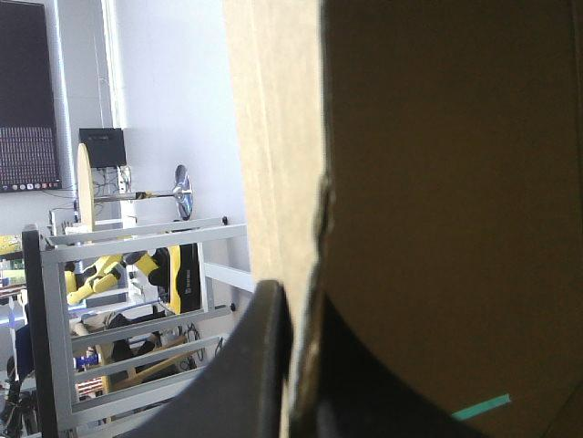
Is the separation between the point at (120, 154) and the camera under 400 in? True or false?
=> True.
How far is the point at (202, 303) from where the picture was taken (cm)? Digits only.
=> 329.7
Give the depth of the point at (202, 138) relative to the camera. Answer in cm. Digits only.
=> 327.4
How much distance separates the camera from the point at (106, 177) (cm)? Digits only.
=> 512.8
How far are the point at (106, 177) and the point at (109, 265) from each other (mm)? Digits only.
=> 1967
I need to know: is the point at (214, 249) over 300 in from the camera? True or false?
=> False.
